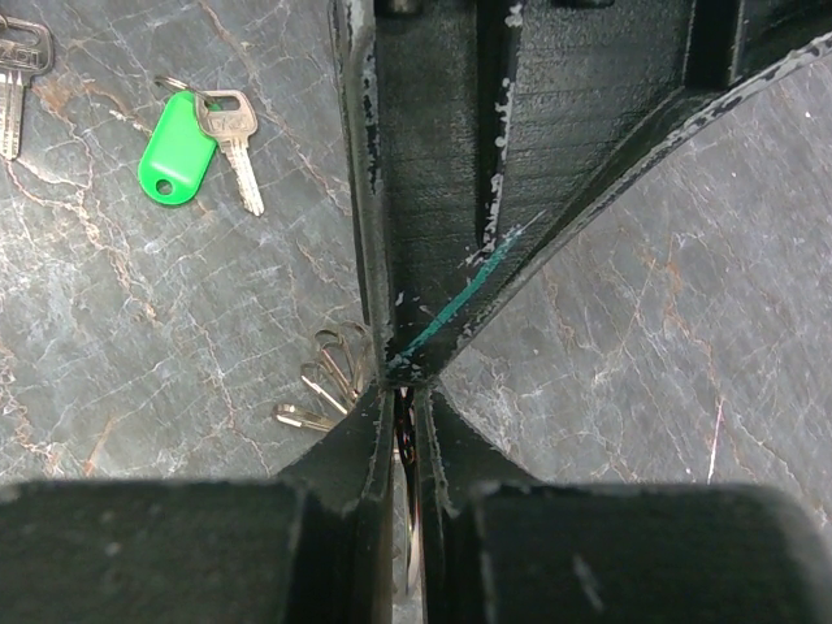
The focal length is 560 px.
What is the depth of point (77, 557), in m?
0.031
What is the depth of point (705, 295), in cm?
32.4
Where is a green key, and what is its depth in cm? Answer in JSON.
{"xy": [178, 152], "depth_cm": 21.6}
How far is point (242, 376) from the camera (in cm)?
22.0
